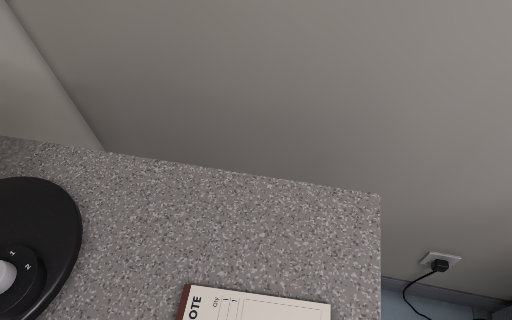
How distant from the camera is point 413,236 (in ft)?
2.84

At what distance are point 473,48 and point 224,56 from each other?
356mm

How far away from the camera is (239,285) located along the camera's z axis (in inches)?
13.39

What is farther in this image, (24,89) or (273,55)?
(24,89)

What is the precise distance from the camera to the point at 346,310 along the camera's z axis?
321 millimetres

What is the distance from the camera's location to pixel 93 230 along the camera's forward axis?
0.39 metres

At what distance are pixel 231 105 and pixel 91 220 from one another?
32.6cm

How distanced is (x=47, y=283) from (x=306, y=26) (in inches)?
17.48

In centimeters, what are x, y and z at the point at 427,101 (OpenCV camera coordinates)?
(27.2, -9.3, 51.8)

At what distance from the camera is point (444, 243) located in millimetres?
860

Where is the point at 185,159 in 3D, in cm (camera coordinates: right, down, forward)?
(-17.5, -0.1, 80.8)

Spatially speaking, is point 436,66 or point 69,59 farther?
point 69,59

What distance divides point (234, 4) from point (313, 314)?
404mm

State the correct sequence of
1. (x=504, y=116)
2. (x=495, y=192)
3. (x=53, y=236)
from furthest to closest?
1. (x=495, y=192)
2. (x=504, y=116)
3. (x=53, y=236)

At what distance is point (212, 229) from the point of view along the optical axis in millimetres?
380

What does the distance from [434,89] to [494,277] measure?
0.77 meters

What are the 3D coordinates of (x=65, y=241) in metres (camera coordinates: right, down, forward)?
(-0.211, 0.090, 0.361)

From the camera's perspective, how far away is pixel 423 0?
0.40 metres

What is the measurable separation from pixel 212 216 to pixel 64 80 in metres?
0.50

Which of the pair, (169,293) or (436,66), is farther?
(436,66)

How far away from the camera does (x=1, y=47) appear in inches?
21.52

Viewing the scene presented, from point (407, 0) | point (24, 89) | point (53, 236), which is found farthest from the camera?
point (24, 89)

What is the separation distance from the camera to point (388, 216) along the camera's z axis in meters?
0.81
